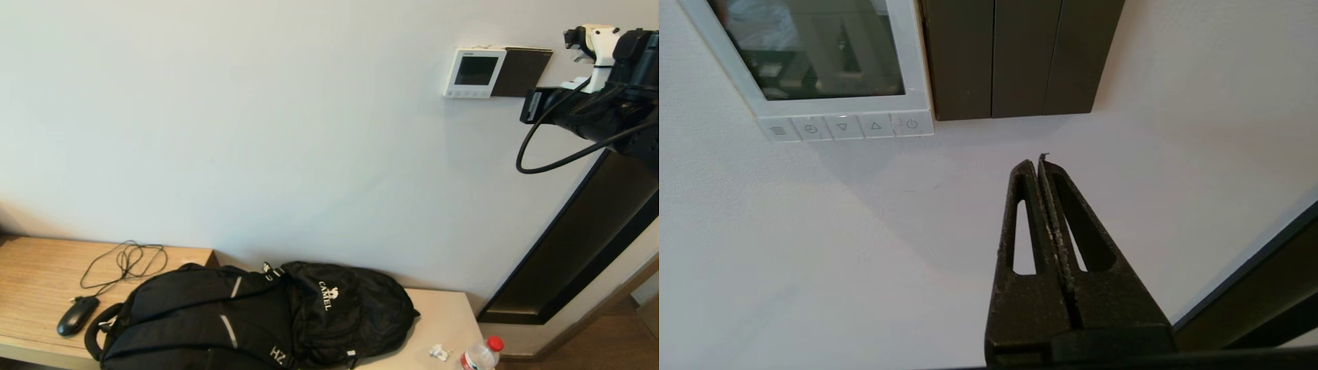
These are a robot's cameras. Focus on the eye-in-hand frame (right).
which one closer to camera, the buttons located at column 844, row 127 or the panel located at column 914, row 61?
panel
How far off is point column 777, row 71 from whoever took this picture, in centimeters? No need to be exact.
15
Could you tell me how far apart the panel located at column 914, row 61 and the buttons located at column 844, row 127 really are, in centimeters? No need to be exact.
6
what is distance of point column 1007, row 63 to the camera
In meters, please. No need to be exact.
0.16
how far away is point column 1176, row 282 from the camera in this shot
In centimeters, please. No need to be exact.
40
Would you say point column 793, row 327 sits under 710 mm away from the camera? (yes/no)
Yes
